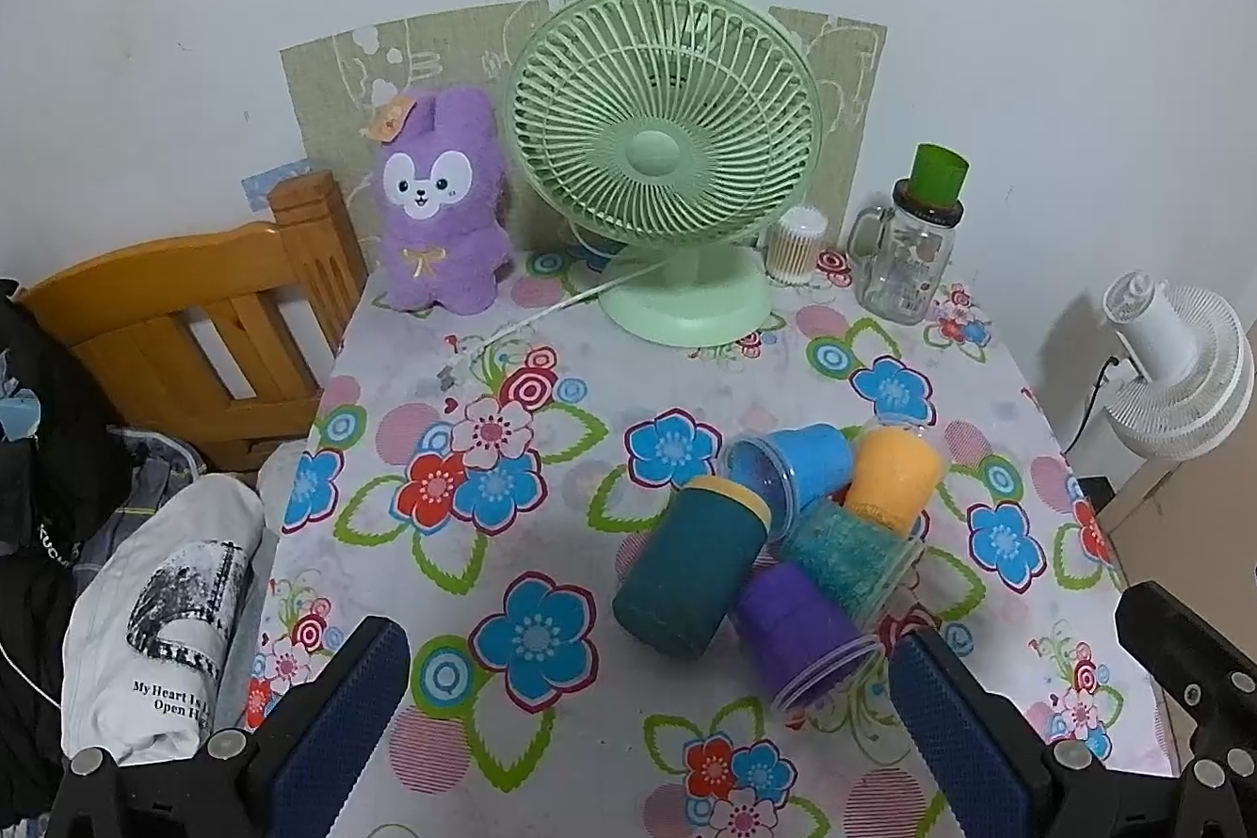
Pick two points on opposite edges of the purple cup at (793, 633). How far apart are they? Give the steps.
Physical span ≈ 6.1 cm
Edges: (756, 671), (829, 598)
Span in the image = √((829 − 756)² + (671 − 598)²) = 103 px
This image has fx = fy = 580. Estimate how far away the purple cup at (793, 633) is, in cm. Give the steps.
Depth = focal length × physical span ÷ span in the image = 580 × 6.1 ÷ 103 = 34.3 cm
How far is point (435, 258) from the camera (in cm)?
50.2
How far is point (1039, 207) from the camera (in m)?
0.591
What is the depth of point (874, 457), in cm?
39.2
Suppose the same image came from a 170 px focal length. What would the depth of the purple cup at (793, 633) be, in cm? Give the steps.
Depth = focal length × physical span ÷ span in the image = 170 × 6.1 ÷ 103 = 10.1 cm
